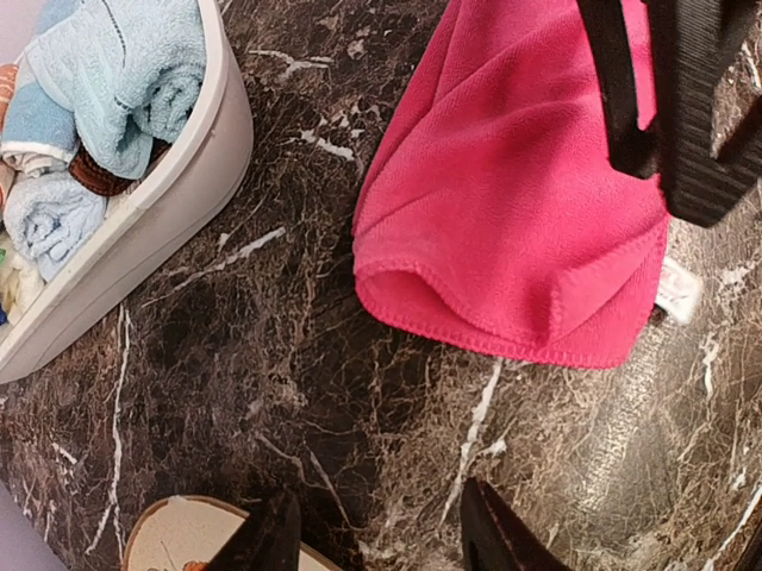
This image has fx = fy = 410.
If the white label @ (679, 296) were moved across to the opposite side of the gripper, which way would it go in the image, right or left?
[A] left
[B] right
A
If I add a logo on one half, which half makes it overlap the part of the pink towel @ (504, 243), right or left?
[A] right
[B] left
A
